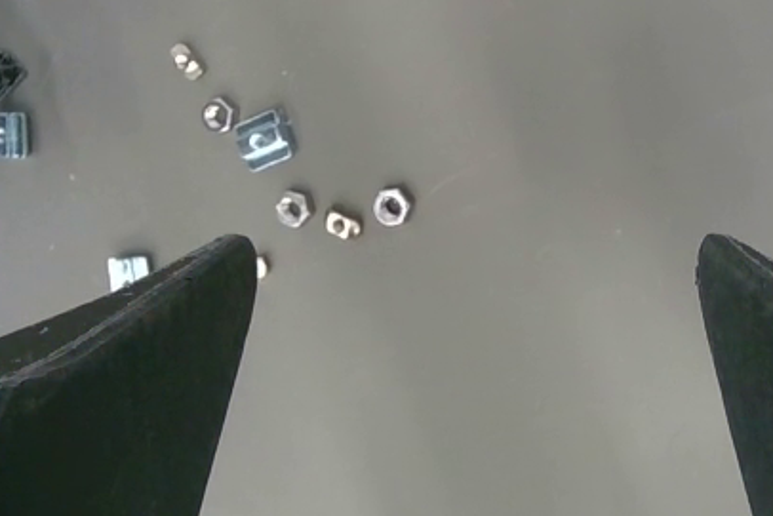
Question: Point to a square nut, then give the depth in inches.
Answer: column 265, row 139, 11.3 in

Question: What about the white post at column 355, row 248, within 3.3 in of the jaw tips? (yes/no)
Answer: I don't see a white post.

